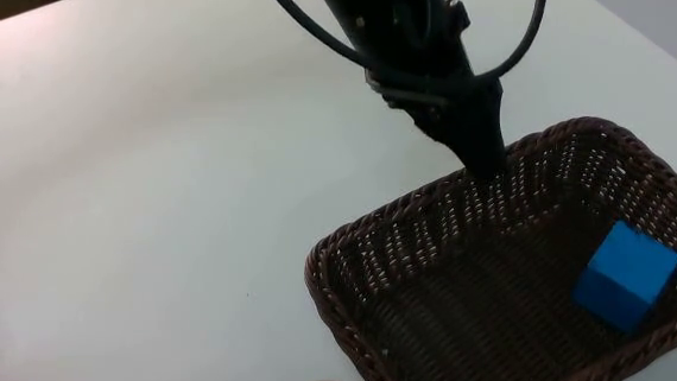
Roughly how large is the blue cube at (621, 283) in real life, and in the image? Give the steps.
Real size ≈ 6.9 cm
Edges: (600, 317), (650, 237)
Apparent size = √((650 − 600)² + (317 − 237)²) = 94 px
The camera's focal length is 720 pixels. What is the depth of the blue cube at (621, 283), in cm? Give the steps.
Distance = focal length × real size / apparent size = 720 × 6.9 / 94 = 52.9 cm
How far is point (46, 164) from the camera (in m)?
0.628
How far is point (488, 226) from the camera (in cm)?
59.2
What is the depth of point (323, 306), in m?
0.482
